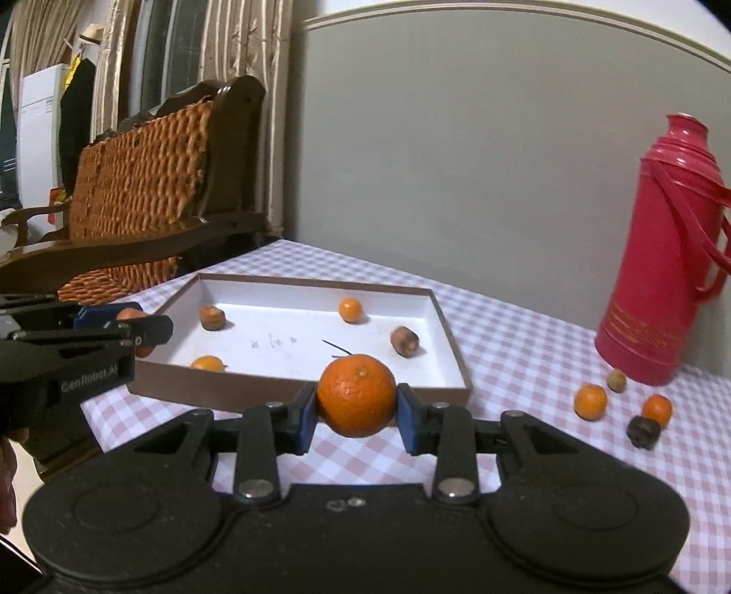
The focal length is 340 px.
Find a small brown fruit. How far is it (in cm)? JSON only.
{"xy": [405, 341], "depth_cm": 37.0}
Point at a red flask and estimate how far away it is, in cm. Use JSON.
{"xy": [628, 343], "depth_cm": 34.8}
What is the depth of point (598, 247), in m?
0.450
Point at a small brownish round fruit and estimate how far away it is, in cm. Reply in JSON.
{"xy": [590, 405], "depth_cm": 27.6}
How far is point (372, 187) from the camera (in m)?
0.661
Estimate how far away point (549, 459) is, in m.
0.061
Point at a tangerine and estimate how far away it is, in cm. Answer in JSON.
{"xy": [356, 388], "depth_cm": 12.6}
